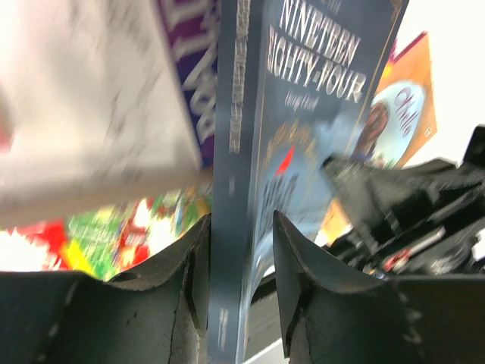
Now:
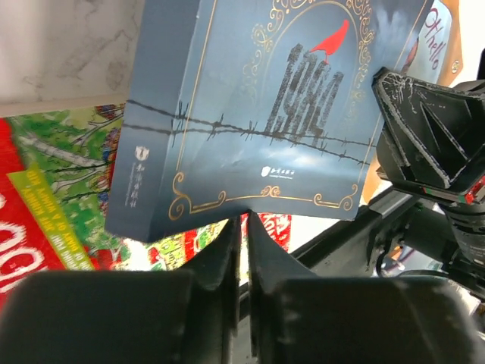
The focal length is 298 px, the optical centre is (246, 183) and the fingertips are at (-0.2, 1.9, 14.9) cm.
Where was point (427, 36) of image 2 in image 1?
[398, 110]
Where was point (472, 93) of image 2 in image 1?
[414, 182]
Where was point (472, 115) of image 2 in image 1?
[418, 197]
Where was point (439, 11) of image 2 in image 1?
[412, 89]
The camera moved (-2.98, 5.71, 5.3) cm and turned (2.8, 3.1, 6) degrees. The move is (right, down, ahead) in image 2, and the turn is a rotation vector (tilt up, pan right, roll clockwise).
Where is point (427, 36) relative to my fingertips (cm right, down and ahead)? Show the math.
Same point in image 1: (398, 110)
Lens distortion: small
Corrected for the turn = (398, 110) rotated by (-2.8, -3.1, -6) degrees = (369, 113)
Shift in y = 113 - 36 = 77 px
Pixels from centre = 113 - 183 = -70 px
Depth = (focal length * move down - pixels from centre * move ahead) / shift = (298 * 5.71 - (-70) * 5.3) / 77 = (1701.58 - (-371)) / 77 = 2072.58 / 77 = 26.9 cm
Right of the camera: about 16.5 cm
Down from the camera: about -13.5 cm
From the fingertips = (right, down, depth) - fingertips = (16.5, -13.5, 26.9) - (-0.2, 1.9, 14.9) = (16.7, -15.4, 12.0) cm
Between the fingers? no
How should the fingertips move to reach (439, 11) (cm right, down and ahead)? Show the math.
Same point in image 1: (412, 89)
Lens distortion: small
Corrected for the turn = (412, 89) rotated by (-2.8, -3.1, -6) degrees = (380, 92)
Shift in y = 92 - 11 = 81 px
Pixels from centre = 92 - 183 = -91 px
Depth = (focal length * move down - pixels from centre * move ahead) / shift = (298 * 5.71 - (-91) * 5.3) / 81 = (1701.58 - (-482.3)) / 81 = 2183.88 / 81 = 27.0 cm
Right of the camera: about 17.8 cm
Down from the camera: about -15.8 cm
From the fingertips = (right, down, depth) - fingertips = (17.8, -15.8, 27.0) - (-0.2, 1.9, 14.9) = (18.0, -17.7, 12.1) cm
Between the fingers? no
